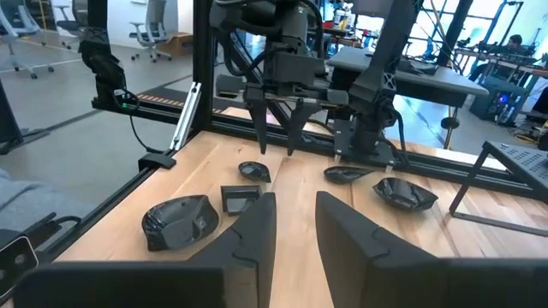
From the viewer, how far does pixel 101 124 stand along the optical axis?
2.397m

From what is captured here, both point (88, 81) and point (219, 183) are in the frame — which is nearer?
point (219, 183)

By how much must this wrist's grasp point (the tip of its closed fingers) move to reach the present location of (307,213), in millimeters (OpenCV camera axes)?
(45, 68, 313)

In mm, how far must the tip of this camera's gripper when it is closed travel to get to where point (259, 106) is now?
273

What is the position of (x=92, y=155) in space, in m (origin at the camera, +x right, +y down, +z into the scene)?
(-1.254, -0.006, 1.941)

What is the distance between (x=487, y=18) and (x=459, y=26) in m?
4.066

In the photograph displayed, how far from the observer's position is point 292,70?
33.4 centimetres

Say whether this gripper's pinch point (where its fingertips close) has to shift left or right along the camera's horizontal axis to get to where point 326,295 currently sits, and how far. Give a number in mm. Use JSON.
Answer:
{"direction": "right", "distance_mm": 50}

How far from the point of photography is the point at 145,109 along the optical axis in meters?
0.663

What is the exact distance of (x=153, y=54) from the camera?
15.167 feet

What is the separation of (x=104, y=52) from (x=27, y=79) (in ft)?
11.694

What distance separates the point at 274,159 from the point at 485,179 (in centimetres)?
43.4

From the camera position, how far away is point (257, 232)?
0.232ft

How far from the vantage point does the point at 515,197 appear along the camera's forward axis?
1.798 feet

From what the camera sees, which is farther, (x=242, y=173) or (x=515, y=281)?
(x=242, y=173)

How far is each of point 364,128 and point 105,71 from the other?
0.578m

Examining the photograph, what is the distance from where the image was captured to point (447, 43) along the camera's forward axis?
110.5 cm

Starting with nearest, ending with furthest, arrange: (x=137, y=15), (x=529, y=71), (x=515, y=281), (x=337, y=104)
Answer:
1. (x=515, y=281)
2. (x=337, y=104)
3. (x=529, y=71)
4. (x=137, y=15)

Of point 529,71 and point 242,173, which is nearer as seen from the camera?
point 242,173

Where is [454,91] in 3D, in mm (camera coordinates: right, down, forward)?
(520, -183, 785)

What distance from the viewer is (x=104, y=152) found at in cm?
199.4

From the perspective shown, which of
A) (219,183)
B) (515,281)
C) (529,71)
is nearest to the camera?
(515,281)

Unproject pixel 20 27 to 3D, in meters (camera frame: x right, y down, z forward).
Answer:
(-2.845, -1.460, 3.146)

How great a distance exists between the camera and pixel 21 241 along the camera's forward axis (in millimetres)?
258

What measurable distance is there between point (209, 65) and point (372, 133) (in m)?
0.361

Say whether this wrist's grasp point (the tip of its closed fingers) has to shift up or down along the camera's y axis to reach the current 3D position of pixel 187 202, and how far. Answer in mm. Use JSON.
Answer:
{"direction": "down", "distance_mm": 42}

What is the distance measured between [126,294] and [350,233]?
2.12 inches
